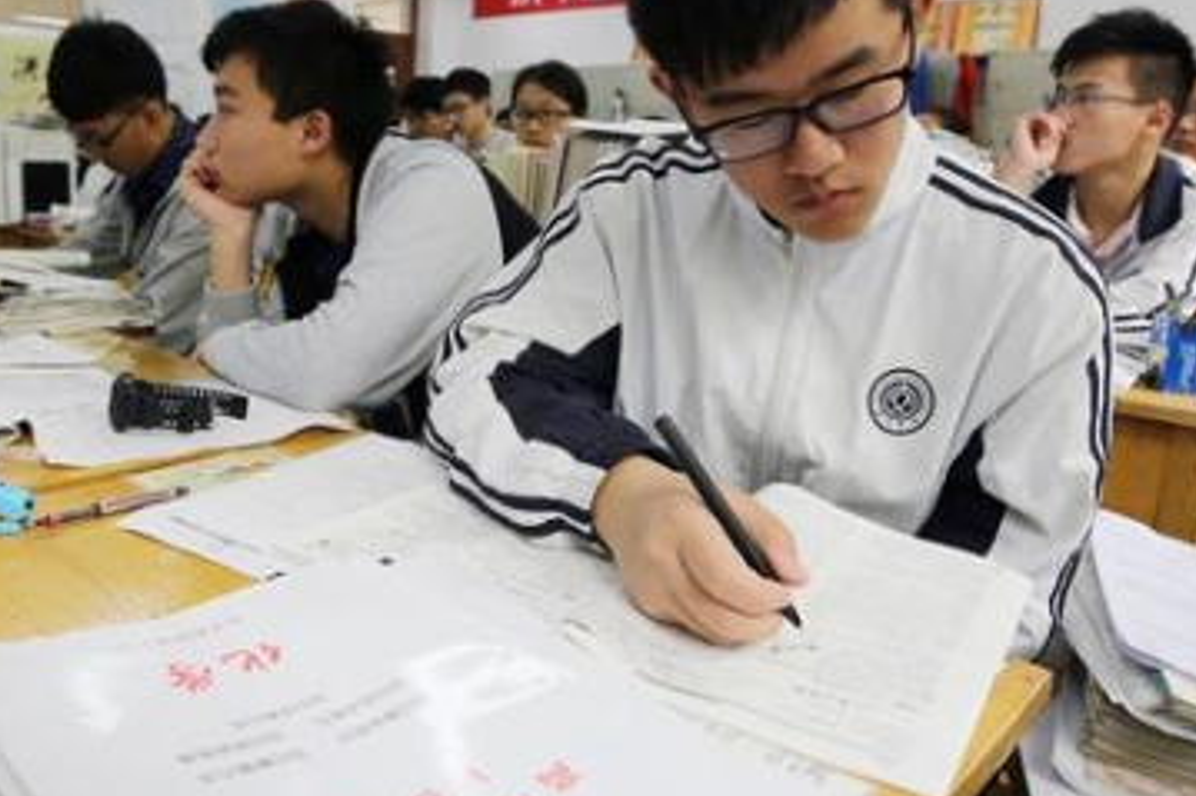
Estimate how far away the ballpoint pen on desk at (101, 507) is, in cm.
80.2
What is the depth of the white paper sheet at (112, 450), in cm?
99.9
